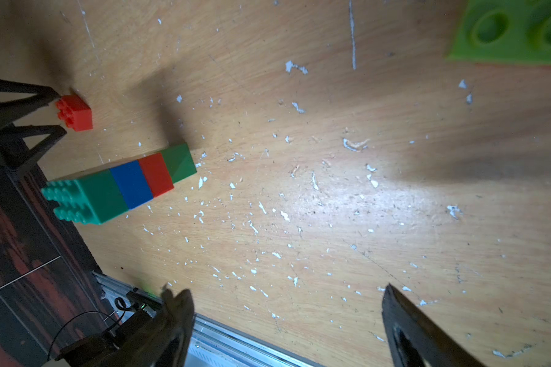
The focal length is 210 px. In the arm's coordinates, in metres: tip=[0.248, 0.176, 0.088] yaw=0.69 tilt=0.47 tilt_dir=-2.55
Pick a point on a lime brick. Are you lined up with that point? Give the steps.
Lime brick: at (509, 31)
Spot straight below the gripper: (331, 211)
Offset right in the image ≈ 0.056 m
Offset up in the image ≈ 0.099 m
Image right, in the arm's axes = (cos(yaw), sin(yaw)) = (cos(0.69), sin(0.69)) = (0.771, 0.637)
Image up, in the arm's axes = (-sin(yaw), cos(yaw)) = (-0.637, 0.771)
Move = offset right · image right + offset up · image up = 0.056 · (0.771, 0.637) + 0.099 · (-0.637, 0.771) = (-0.020, 0.112) m
New position = tip + move = (0.248, 0.176) + (-0.020, 0.112) = (0.228, 0.288) m
Length of the move = √((-0.020)² + 0.112²) = 0.114 m
Lined up (within 0.02 m)? 0.114 ≥ 0.02, so no
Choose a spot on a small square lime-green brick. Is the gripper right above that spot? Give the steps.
Small square lime-green brick: at (178, 159)
Spot straight below the gripper: (331, 211)
Offset right in the image ≈ -0.148 m
Offset up in the image ≈ 0.022 m
Image right, in the arm's axes = (cos(yaw), sin(yaw)) = (cos(0.69), sin(0.69)) = (0.771, 0.637)
Image up, in the arm's axes = (-sin(yaw), cos(yaw)) = (-0.637, 0.771)
Move = offset right · image right + offset up · image up = -0.148 · (0.771, 0.637) + 0.022 · (-0.637, 0.771) = (-0.128, -0.077) m
New position = tip + move = (0.248, 0.176) + (-0.128, -0.077) = (0.120, 0.099) m
Length of the move = √((-0.128)² + (-0.077)²) = 0.149 m
Lined up (within 0.02 m)? 0.149 ≥ 0.02, so no
